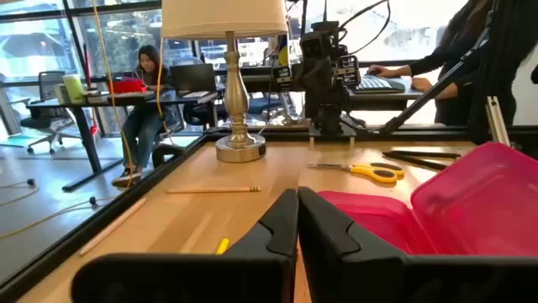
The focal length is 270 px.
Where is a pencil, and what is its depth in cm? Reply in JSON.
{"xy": [105, 232], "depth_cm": 39.9}
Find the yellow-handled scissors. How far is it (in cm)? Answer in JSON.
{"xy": [385, 172], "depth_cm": 53.8}
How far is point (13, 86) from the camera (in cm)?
387.2
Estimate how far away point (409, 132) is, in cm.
72.8
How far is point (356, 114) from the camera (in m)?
1.054
